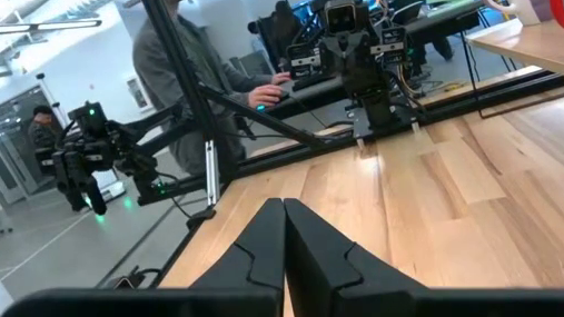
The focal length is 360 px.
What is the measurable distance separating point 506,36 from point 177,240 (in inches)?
23.78

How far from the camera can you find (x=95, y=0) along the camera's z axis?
3.874 meters

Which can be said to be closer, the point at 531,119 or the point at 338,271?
the point at 338,271

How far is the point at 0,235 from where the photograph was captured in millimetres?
3477

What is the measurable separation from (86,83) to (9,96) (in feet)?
2.682

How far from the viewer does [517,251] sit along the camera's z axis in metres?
0.353

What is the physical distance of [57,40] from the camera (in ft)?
12.458

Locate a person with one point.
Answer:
(154, 65)

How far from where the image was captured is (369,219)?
0.490 meters

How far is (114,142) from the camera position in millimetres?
850

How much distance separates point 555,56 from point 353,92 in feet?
1.280

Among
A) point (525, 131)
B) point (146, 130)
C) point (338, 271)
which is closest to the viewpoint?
point (338, 271)

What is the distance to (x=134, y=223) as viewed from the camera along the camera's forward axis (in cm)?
315.7

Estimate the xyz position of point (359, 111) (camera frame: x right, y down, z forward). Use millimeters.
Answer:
(167, -102, 799)

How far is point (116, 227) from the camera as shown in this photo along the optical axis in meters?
3.196

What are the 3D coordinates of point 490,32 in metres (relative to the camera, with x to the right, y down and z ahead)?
(0.313, -0.190, 0.564)

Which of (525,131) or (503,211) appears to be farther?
(525,131)

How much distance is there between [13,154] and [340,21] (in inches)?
173.10
